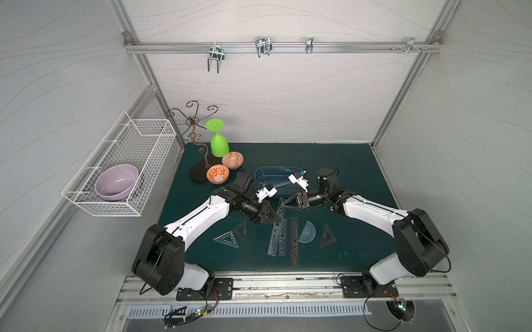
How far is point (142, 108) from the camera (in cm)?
83.7
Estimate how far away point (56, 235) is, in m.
0.502
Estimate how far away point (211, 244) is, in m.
0.869
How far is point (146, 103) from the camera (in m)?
0.870
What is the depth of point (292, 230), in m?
0.906
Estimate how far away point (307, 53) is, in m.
0.802
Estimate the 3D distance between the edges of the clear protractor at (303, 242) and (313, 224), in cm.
8.9
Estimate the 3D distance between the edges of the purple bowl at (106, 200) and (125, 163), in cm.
11.8
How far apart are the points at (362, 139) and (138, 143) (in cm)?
117.6
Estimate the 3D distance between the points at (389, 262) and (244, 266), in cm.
54.1
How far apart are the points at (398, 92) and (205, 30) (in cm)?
93.0
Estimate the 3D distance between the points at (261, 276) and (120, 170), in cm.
62.2
